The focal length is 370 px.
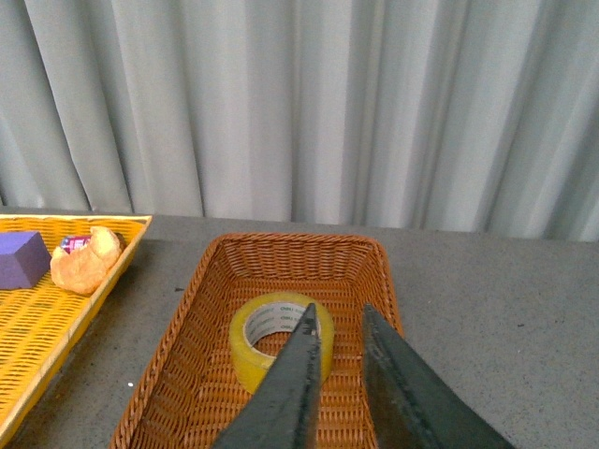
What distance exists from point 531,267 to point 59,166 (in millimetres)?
844

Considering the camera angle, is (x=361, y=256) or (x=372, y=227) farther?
(x=372, y=227)

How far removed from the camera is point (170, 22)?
0.552 metres

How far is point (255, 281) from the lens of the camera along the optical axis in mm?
538

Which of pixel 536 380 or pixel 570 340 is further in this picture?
pixel 570 340

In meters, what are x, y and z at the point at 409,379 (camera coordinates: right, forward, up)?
(0.020, 0.068, -0.028)

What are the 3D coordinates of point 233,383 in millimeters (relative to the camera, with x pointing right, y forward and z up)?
(-70, 391, -162)

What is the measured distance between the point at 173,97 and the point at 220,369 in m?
0.431

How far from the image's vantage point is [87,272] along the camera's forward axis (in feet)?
1.627

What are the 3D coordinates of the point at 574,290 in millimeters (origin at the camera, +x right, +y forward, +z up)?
(408, 550, -92)

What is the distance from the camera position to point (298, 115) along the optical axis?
25.23 inches

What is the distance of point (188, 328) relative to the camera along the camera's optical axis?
405mm

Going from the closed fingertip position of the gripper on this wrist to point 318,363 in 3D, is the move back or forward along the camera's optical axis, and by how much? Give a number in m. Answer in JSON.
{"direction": "back", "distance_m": 0.021}

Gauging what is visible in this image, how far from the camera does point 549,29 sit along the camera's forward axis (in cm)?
54.5

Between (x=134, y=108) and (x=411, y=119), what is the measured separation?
449 mm

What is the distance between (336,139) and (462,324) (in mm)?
348

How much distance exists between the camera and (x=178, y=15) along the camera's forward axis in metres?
0.557

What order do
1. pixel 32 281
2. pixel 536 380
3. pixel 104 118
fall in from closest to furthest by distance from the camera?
pixel 536 380 → pixel 32 281 → pixel 104 118

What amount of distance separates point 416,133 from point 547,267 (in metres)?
0.306

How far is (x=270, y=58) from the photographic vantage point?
0.568 m

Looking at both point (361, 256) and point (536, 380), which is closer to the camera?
point (536, 380)

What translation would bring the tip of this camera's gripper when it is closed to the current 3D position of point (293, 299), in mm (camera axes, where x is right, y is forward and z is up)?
(-15, 323, -58)

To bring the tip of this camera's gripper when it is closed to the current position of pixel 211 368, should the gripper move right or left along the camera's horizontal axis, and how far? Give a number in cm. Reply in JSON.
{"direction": "left", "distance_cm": 10.6}

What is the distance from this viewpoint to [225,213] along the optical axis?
737mm

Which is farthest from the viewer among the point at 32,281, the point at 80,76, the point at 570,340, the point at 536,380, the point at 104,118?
the point at 104,118

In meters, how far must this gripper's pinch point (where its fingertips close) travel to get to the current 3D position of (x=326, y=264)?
0.440

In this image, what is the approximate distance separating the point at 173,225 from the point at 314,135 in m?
0.311
